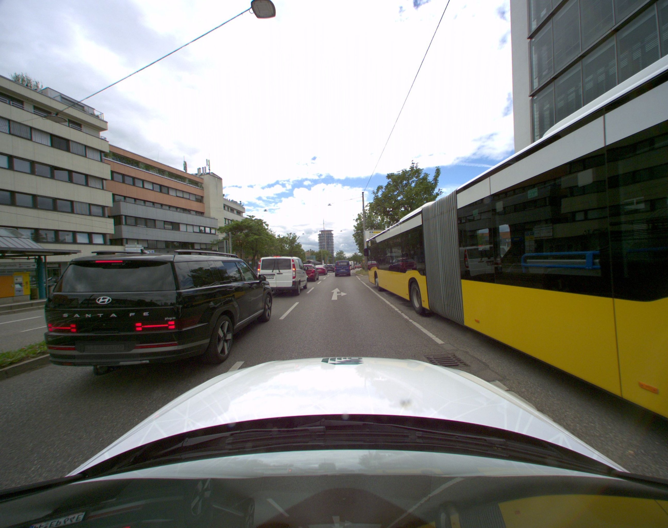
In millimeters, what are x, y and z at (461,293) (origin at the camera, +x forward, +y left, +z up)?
(4618, -2276, -554)

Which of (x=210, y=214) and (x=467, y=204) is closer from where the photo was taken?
(x=467, y=204)

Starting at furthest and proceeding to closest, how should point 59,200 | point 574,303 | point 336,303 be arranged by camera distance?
point 59,200 > point 336,303 > point 574,303

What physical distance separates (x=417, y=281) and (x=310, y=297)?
5869 mm

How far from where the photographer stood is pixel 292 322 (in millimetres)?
6766

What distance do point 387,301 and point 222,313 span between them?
6.82m

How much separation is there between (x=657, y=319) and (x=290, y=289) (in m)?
10.4

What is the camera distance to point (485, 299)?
12.9 ft

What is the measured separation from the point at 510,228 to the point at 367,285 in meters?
10.6

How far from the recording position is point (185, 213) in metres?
52.9

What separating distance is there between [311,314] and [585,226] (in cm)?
658

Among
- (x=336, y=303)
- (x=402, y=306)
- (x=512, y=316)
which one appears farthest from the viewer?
(x=336, y=303)

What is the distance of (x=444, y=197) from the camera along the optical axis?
5.09m

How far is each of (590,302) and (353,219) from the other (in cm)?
3575

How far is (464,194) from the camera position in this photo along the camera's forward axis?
433cm

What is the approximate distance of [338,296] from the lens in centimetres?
1157

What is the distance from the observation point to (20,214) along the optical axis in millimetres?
27301

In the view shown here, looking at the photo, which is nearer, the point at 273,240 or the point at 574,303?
the point at 574,303

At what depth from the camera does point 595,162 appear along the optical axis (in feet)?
7.27

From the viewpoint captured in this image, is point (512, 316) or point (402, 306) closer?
point (512, 316)

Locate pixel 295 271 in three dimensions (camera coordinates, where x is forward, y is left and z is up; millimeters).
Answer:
(11387, 1952, -406)

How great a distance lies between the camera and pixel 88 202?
33127mm

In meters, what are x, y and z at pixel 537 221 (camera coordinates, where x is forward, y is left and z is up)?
(5.74, -4.56, 0.93)
